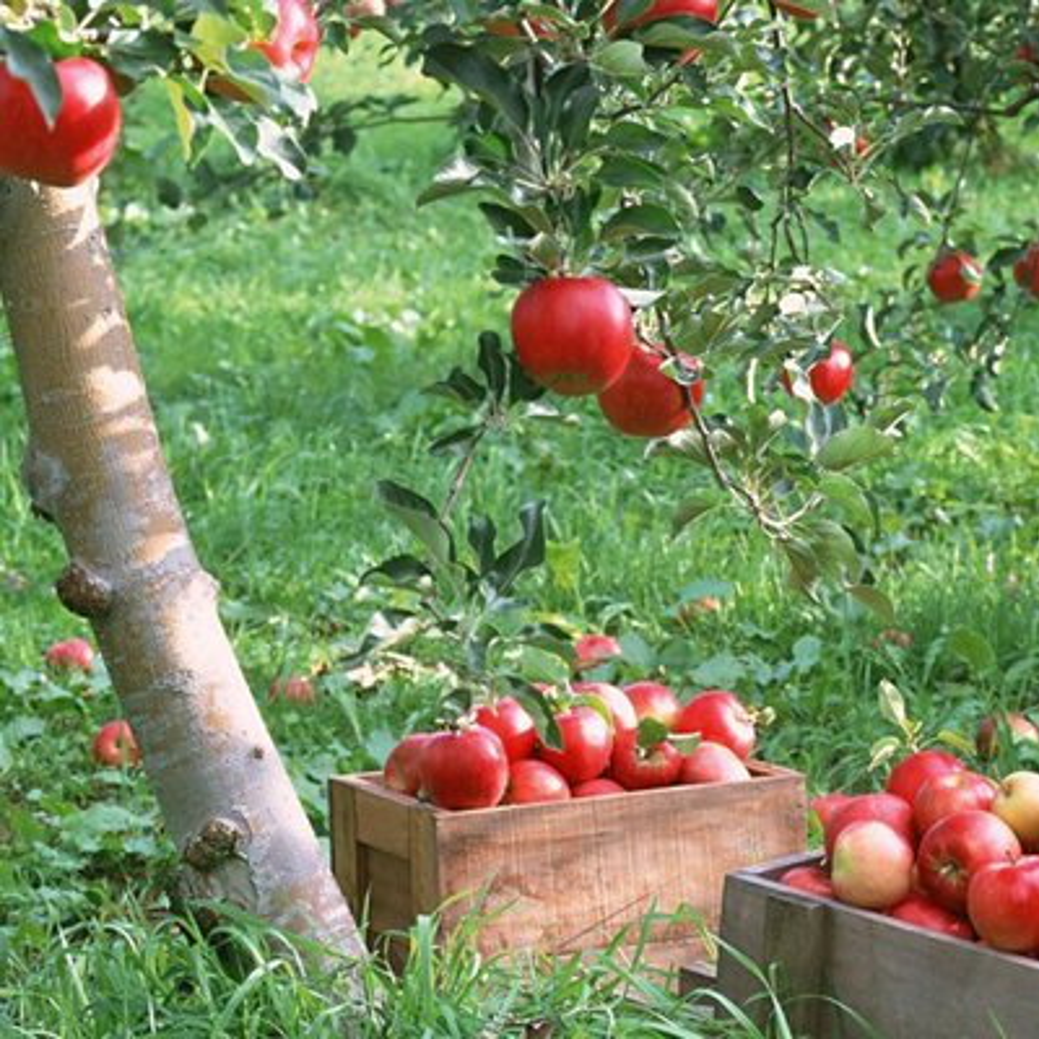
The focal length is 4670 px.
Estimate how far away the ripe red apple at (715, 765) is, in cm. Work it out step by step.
Edge pixels: (680, 774), (749, 770)
Physical size: about 8.3 cm
Size in pixels = sqrt((749 - 680)^2 + (774 - 770)^2) = 69 px
Distance = focal length * physical size / size in pixels = 4670 * 8.3 / 69 = 561.8 cm
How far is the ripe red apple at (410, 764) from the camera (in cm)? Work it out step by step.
Edge pixels: (420, 732), (404, 794)
Physical size: about 7.5 cm
Size in pixels = sqrt((420 - 404)^2 + (794 - 732)^2) = 64 px
Distance = focal length * physical size / size in pixels = 4670 * 7.5 / 64 = 547.3 cm
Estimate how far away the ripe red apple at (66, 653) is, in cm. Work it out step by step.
Edge pixels: (44, 655), (95, 655)
Physical size: about 9.2 cm
Size in pixels = 95 - 44 = 51 px
Distance = focal length * physical size / size in pixels = 4670 * 9.2 / 51 = 842.4 cm
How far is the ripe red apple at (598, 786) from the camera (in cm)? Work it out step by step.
Edge pixels: (571, 794), (624, 787)
Physical size: about 6.3 cm
Size in pixels = sqrt((624 - 571)^2 + (794 - 787)^2) = 53 px
Distance = focal length * physical size / size in pixels = 4670 * 6.3 / 53 = 555.1 cm
